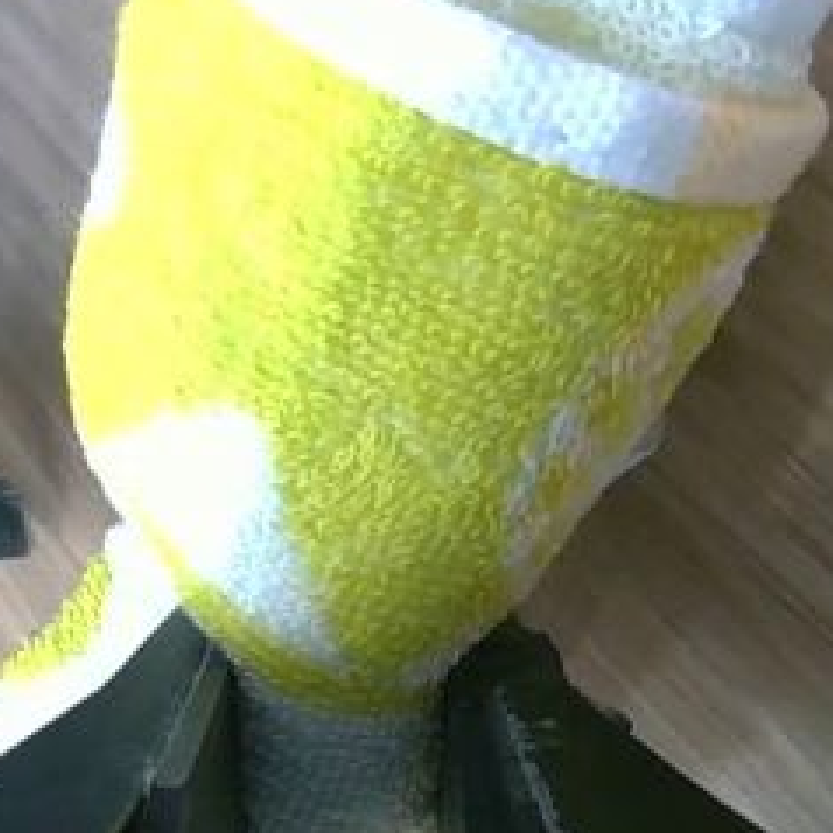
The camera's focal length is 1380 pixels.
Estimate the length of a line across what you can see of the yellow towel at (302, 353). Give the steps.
Physical size ≈ 4.7 cm
Edge pixels: (83, 234), (585, 506)
Size in pixels = √((585 - 83)² + (506 - 234)²) = 571 px
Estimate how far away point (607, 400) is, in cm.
10.5
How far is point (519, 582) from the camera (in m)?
0.116
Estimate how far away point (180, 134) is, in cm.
10.4
